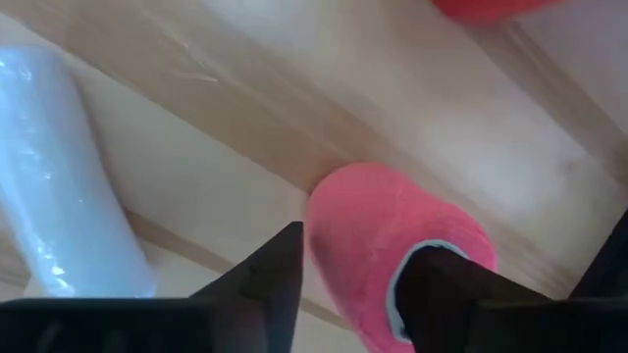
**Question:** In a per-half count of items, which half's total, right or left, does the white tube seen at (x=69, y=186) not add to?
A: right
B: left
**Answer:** A

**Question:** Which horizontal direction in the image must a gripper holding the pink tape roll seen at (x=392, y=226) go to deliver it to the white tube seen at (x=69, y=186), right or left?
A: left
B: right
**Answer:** A

